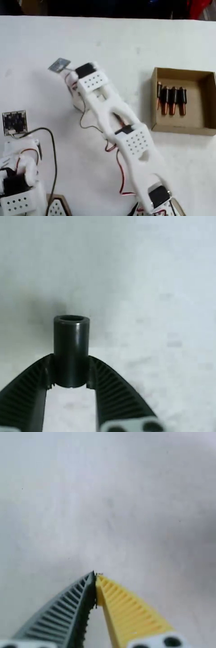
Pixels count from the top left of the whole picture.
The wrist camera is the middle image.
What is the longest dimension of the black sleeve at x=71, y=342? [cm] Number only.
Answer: 3.9
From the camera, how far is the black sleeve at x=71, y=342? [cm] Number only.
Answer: 11.0
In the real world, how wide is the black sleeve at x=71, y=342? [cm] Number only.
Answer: 1.9
